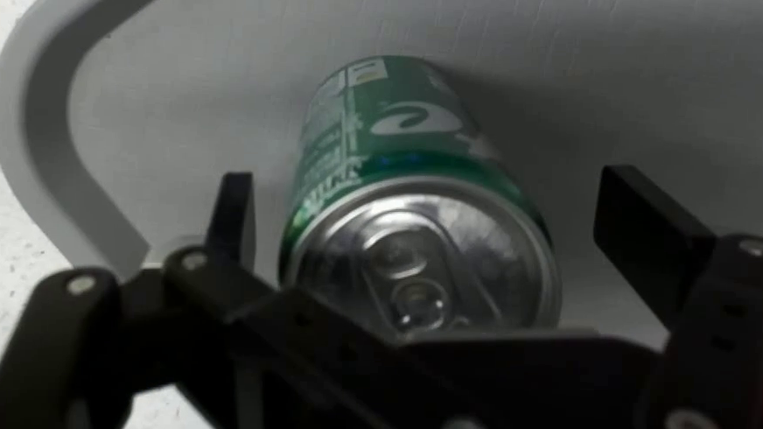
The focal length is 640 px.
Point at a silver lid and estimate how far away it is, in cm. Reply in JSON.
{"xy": [426, 257], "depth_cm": 12.2}
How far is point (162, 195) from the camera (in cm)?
23.4
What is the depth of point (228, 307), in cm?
9.8
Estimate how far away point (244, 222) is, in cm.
13.5
